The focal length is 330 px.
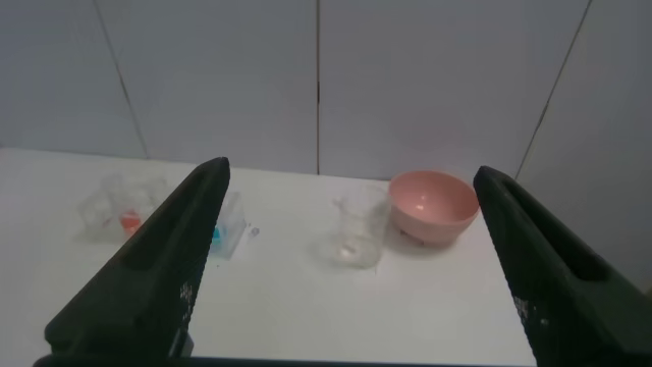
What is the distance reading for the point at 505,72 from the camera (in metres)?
0.539

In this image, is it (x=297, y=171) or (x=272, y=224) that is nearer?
(x=272, y=224)

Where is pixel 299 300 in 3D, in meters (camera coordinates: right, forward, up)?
(-0.034, 0.461, -0.157)

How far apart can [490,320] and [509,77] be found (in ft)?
1.258

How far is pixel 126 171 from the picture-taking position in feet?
2.335

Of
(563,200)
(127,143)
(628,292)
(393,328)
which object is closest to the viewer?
(628,292)

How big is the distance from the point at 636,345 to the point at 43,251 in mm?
698

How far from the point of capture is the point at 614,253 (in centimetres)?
71.6

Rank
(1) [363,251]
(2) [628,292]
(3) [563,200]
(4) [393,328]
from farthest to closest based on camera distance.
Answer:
(3) [563,200] → (1) [363,251] → (4) [393,328] → (2) [628,292]

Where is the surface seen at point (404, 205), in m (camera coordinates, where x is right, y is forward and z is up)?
(0.141, 0.576, -0.032)

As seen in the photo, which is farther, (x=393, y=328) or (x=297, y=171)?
(x=297, y=171)

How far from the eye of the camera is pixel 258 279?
488mm

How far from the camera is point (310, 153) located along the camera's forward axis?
2.247 ft

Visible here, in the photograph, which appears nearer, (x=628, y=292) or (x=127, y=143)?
(x=628, y=292)

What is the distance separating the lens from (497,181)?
105 millimetres

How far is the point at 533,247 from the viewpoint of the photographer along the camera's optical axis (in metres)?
0.084

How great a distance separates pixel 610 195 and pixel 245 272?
0.698 meters

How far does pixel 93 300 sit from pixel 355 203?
570mm

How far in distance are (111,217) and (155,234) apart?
60.4cm

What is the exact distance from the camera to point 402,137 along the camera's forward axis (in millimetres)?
635

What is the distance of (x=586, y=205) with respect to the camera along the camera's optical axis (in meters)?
0.655

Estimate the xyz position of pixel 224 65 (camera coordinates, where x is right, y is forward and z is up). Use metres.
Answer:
(-0.181, 0.604, 0.222)

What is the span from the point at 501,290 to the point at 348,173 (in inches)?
13.87
